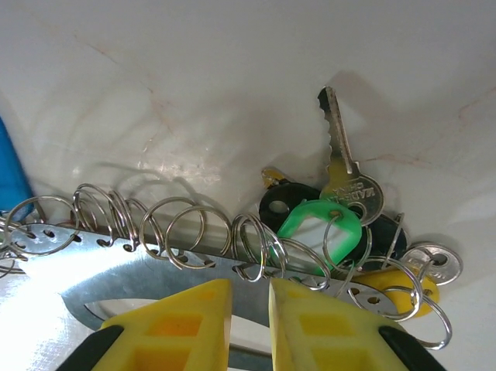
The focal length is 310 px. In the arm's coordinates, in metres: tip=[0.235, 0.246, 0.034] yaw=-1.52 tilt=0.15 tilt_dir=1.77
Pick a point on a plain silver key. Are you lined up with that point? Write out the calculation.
Plain silver key: pixel (345, 173)
Where the gripper would land: (256, 266)
Gap right in the picture ≈ 0.025 m
Gap up in the picture ≈ 0.036 m
Picture right, in the arm's axes = (cos(yaw), sin(yaw)) = (cos(-1.52), sin(-1.52)) = (0.051, -0.999)
Picture up, in the arm's axes = (-sin(yaw), cos(yaw)) = (0.999, 0.051)
Move = gap right × picture right + gap up × picture up = 0.025 × (0.051, -0.999) + 0.036 × (0.999, 0.051) = (0.037, -0.023) m
Target = tip + move = (0.235, 0.246) + (0.037, -0.023) = (0.272, 0.223) m
Length of the move = √(0.037² + (-0.023)²) = 0.044 m
Lined up (within 0.02 m)? 0.044 ≥ 0.02, so no
